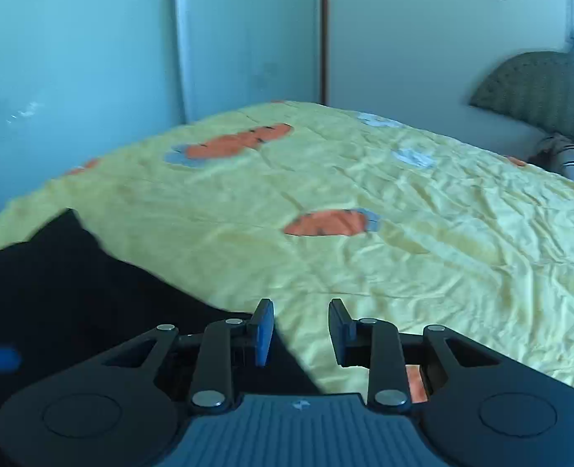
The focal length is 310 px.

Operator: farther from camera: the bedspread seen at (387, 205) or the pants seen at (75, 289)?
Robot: The bedspread is farther.
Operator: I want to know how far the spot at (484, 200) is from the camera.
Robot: Depth: 34.0 centimetres.
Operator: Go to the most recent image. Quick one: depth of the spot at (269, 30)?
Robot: Looks like 106.9 centimetres.
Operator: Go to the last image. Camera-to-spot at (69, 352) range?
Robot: Its depth is about 17.2 centimetres.
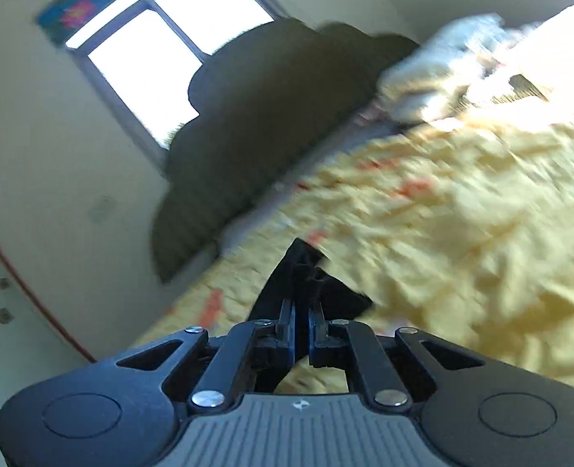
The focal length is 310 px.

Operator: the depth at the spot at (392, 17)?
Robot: Roughly 162.0 centimetres from the viewpoint.
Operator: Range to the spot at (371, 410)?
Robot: Somewhere near 5.2 centimetres.
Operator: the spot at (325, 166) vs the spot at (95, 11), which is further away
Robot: Looks like the spot at (95, 11).
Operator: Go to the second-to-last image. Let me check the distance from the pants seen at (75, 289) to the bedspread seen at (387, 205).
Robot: Approximately 32.5 centimetres.
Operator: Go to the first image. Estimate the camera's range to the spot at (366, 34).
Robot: I'd say 119.6 centimetres.
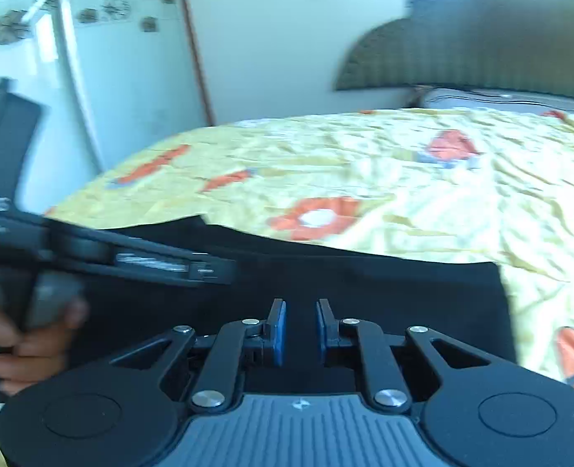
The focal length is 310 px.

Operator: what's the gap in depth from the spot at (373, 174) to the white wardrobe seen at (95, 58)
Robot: Approximately 52.4 centimetres.
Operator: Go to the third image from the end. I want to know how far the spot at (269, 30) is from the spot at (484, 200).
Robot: It comes to 111.5 centimetres.
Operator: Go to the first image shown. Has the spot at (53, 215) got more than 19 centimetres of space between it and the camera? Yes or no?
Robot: Yes.
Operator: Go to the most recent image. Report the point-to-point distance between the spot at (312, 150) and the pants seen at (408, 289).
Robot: About 35.9 centimetres apart.
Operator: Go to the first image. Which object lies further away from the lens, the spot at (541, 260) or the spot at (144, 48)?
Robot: The spot at (144, 48) is the farther one.
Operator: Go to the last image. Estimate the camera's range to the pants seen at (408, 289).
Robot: Maybe 19.8 centimetres.
